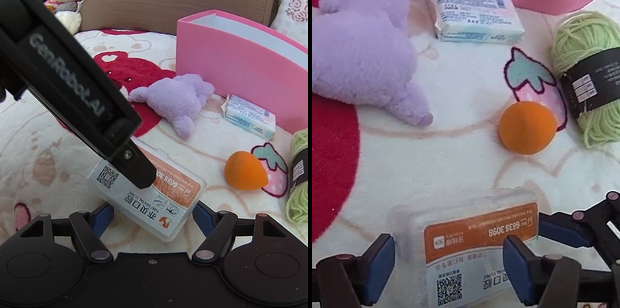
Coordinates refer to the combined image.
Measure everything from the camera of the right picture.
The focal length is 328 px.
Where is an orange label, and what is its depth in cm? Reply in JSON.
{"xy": [470, 246], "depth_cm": 15.5}
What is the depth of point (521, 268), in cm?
11.6
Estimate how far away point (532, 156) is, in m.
0.25
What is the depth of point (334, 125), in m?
0.19
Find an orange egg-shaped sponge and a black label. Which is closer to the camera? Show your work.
Orange egg-shaped sponge: pixel (527, 127), depth ≈ 22.2 cm
Black label: pixel (598, 75), depth ≈ 24.5 cm
Comparison: 22.2 < 24.5
Closer to the camera: orange egg-shaped sponge
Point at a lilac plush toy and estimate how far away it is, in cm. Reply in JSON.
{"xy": [356, 57], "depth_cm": 17.3}
